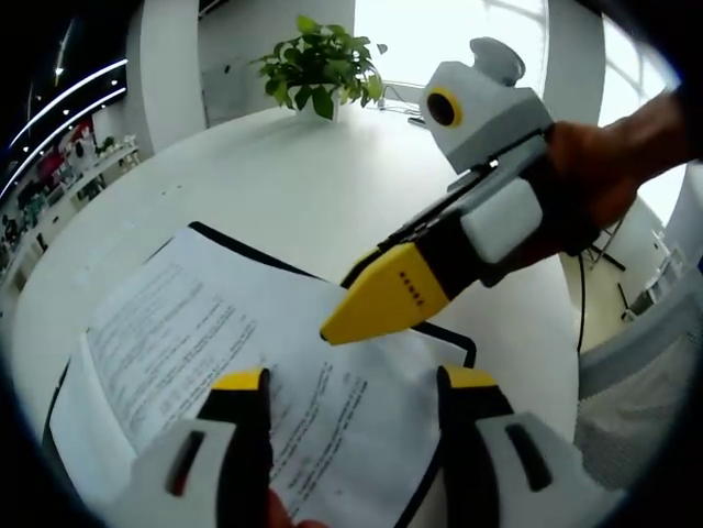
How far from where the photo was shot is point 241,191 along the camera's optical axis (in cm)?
28.2

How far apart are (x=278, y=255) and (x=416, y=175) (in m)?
0.247

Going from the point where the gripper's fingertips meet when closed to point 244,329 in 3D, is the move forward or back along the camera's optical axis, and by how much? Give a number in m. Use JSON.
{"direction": "forward", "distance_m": 0.020}

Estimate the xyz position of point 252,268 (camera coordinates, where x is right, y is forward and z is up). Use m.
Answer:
(-0.083, 0.176, -0.004)

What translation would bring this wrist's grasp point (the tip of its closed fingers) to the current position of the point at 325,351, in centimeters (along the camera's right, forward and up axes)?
(-2.0, 1.2, 0.8)

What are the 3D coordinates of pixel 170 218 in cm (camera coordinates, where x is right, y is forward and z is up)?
(-25.5, 24.4, 6.4)

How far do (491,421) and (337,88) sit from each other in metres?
0.692

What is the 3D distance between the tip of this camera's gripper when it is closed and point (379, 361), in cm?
1.4

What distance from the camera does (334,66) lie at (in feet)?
1.302

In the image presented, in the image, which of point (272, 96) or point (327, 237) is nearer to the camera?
point (327, 237)

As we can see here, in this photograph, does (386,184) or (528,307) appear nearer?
(528,307)

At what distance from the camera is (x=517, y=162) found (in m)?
0.072

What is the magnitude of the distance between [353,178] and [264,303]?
222 millimetres

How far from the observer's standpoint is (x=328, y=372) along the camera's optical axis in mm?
119

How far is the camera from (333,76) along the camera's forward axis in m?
0.416

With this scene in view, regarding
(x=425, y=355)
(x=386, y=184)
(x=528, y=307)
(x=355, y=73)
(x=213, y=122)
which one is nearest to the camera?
(x=425, y=355)

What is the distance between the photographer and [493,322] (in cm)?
15.2

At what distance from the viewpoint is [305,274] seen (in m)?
0.181

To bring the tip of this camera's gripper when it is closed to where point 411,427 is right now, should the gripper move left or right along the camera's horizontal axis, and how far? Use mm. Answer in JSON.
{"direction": "right", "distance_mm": 26}

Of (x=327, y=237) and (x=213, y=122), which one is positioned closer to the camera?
(x=327, y=237)

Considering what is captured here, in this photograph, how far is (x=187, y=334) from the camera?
0.419ft

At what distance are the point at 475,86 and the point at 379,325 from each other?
12.4cm

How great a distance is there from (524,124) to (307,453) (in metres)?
0.195

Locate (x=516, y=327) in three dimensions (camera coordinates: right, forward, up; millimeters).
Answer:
(132, 148, -51)

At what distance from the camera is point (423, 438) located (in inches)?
3.56

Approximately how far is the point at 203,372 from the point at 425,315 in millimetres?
133

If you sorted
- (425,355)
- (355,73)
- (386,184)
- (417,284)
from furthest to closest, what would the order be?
(355,73) > (386,184) > (425,355) > (417,284)
